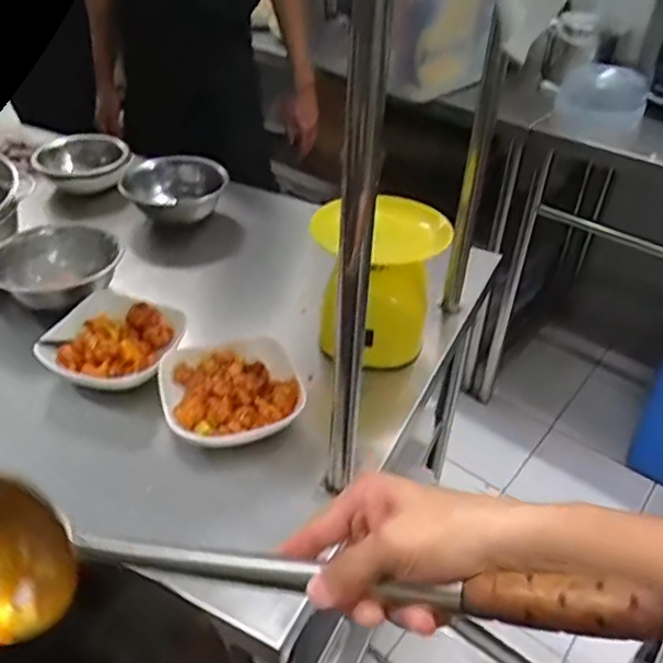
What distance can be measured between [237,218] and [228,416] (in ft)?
1.538

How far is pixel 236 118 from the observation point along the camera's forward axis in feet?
4.982

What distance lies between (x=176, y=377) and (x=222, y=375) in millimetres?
56

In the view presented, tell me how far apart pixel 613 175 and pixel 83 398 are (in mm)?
1054

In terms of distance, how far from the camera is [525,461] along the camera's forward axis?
1.629 meters

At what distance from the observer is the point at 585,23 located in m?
1.365

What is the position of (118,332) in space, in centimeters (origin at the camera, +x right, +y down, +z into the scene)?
(-24.9, 0.1, 74.3)

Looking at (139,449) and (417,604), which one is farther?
(139,449)

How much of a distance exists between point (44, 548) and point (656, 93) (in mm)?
1288

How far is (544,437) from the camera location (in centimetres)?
165.7

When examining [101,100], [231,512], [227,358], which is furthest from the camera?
[101,100]

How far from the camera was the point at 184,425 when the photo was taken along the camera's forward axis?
2.148 ft

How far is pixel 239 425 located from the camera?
2.192ft

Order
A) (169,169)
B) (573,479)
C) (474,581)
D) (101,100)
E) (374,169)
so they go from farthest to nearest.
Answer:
1. (573,479)
2. (101,100)
3. (169,169)
4. (374,169)
5. (474,581)

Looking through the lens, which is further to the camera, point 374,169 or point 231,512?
point 231,512

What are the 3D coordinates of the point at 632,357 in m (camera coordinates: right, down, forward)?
(0.879, 0.075, 1.850)

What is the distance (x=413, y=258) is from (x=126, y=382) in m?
0.347

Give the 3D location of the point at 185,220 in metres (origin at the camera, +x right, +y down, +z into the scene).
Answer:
(-0.232, -0.176, 1.006)

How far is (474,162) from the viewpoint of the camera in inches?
28.88

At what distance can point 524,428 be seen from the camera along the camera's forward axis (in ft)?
5.629

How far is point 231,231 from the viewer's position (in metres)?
1.046

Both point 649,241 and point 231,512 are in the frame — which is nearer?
point 231,512

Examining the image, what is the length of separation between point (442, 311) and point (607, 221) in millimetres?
728
